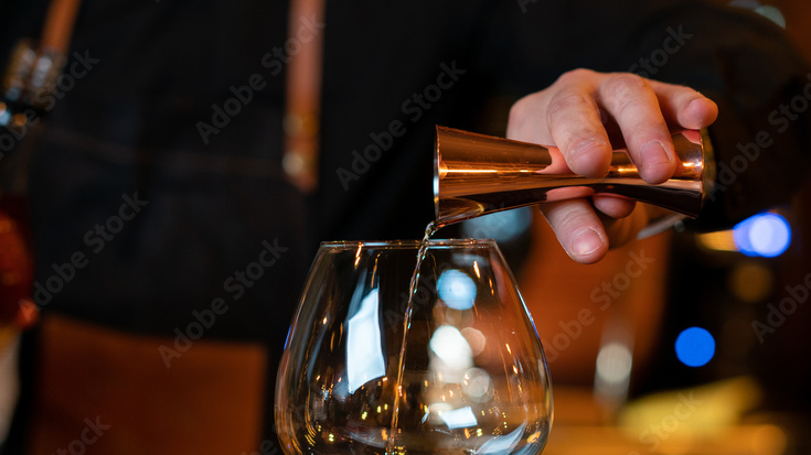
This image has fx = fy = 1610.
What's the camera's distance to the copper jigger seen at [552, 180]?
60.7 centimeters
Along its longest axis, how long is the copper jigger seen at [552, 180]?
10.4 centimeters
